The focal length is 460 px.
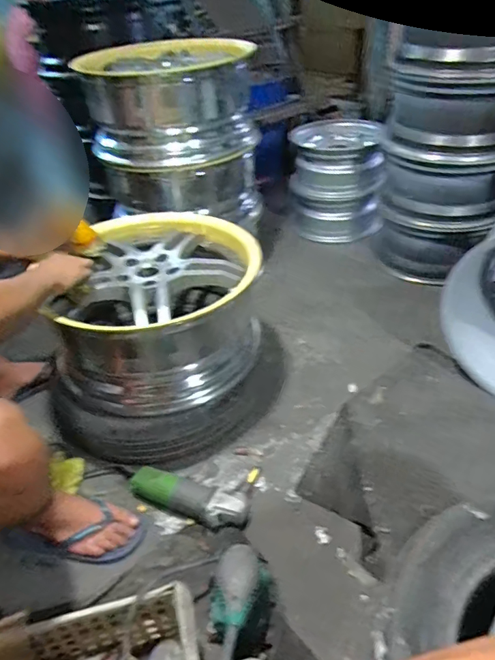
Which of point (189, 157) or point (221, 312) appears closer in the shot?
point (221, 312)

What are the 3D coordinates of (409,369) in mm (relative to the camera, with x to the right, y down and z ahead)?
(412, 100, 1164)

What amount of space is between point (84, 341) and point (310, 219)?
1.063m

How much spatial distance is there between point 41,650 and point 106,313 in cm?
77.4

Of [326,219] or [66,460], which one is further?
[326,219]

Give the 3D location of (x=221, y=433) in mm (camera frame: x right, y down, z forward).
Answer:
(-57, 232, 1027)

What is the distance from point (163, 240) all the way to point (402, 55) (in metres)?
0.827

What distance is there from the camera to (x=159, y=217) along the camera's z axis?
1.219 meters

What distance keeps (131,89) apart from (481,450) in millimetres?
1221

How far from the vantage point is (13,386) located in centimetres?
121.5

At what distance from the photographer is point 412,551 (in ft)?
2.229

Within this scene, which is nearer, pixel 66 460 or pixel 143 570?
pixel 143 570

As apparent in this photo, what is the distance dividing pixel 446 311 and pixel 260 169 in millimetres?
1164

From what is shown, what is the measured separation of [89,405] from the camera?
1.038 meters

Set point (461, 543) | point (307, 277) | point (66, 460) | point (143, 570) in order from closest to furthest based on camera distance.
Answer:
point (461, 543)
point (143, 570)
point (66, 460)
point (307, 277)

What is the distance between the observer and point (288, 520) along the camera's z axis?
0.900m

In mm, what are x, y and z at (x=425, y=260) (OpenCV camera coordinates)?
(581, -228, 1491)

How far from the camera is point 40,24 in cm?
170.0

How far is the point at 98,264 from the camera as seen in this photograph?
109.4 centimetres

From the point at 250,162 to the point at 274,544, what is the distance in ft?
3.332

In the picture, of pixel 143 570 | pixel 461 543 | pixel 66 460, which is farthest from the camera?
pixel 66 460

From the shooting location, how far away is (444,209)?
55.37 inches

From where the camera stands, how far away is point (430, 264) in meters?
1.487
